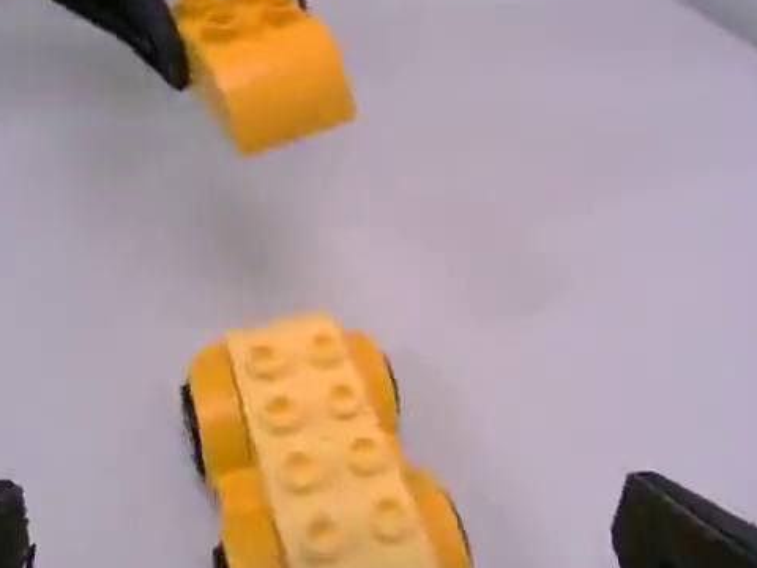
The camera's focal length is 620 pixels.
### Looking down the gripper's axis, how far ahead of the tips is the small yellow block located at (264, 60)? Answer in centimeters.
8.4 cm.

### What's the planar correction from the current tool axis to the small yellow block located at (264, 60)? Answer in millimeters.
Left 14 mm and up 57 mm.

